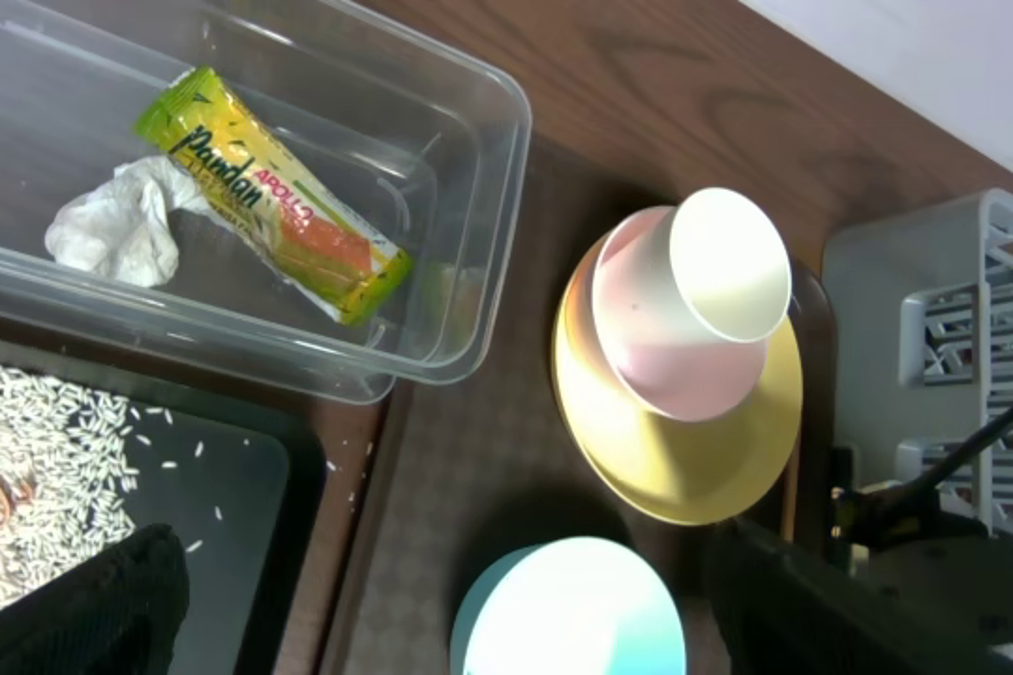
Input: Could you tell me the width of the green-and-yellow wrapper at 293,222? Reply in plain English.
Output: For the green-and-yellow wrapper at 293,222, the width is 4.4 centimeters.
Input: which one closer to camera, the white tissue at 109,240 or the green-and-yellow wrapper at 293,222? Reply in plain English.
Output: Depth-wise, of the white tissue at 109,240 and the green-and-yellow wrapper at 293,222, the nearer is the white tissue.
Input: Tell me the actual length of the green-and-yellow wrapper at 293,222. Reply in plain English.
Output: At full length, the green-and-yellow wrapper at 293,222 measures close to 13.2 centimeters.
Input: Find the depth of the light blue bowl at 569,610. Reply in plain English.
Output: From the viewpoint of this photo, the light blue bowl at 569,610 is 32.1 centimeters away.
